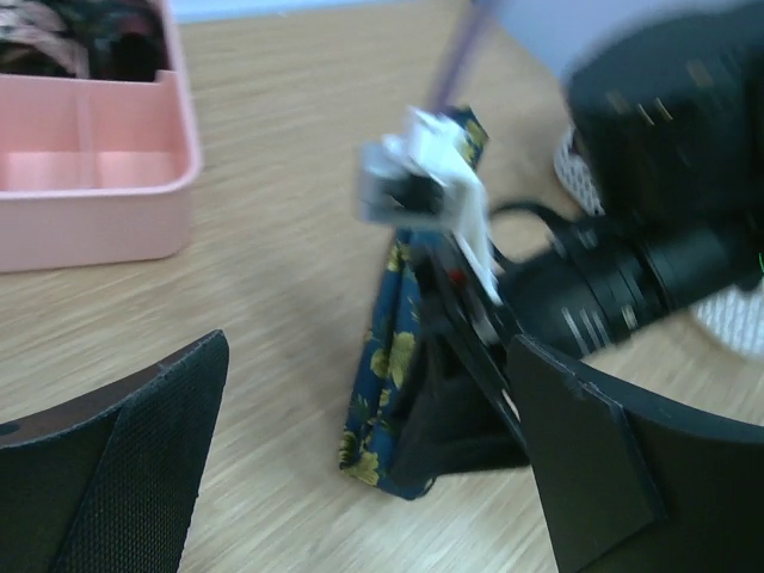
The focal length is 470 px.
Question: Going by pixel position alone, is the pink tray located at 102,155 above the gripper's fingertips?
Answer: Yes.

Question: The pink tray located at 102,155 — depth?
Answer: 36.0 centimeters.

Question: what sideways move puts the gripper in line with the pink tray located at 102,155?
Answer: 21.2 centimeters to the left.

